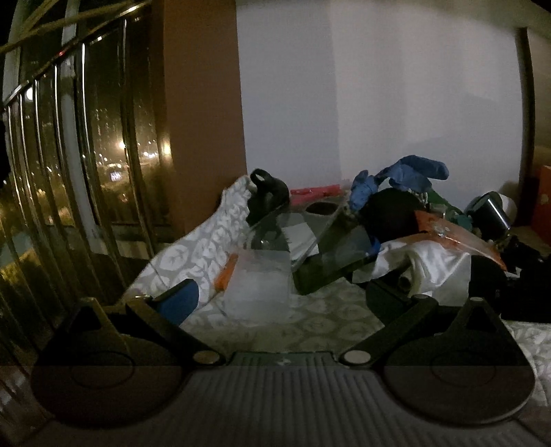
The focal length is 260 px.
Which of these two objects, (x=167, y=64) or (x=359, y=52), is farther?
(x=359, y=52)

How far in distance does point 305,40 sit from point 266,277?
29.3 centimetres

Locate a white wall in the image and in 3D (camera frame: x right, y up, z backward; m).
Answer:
[378,103], at (0.125, 0.157, -0.293)

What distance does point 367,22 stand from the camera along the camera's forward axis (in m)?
0.248

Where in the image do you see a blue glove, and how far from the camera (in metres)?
(410, 172), 0.257 metres

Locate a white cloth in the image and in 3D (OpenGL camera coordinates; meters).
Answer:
[434, 265], at (0.125, -0.034, -0.184)

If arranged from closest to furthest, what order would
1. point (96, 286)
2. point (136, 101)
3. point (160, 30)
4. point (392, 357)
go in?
point (392, 357) → point (160, 30) → point (136, 101) → point (96, 286)

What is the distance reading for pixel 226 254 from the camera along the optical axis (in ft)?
0.826

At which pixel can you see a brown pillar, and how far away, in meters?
(203, 112), 0.211 meters

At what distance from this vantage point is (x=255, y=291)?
8.66 inches

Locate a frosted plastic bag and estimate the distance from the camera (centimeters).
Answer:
[258, 285], 22.7 centimeters

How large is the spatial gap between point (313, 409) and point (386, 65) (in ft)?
1.171

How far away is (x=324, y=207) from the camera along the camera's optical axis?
0.997ft

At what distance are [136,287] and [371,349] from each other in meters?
0.179

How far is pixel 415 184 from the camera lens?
260mm

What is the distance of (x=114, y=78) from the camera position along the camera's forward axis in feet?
1.177

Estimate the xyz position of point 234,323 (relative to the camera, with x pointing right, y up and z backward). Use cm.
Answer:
(-3.8, -7.8, -18.9)

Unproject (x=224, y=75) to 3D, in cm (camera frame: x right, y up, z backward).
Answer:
(-6.5, 16.5, -24.9)

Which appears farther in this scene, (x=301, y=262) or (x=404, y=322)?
(x=301, y=262)

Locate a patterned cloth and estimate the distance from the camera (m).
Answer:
(310, 319), 0.194 m

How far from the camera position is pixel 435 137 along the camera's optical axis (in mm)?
297

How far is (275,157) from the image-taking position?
34.0cm

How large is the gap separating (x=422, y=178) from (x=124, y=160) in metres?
0.507
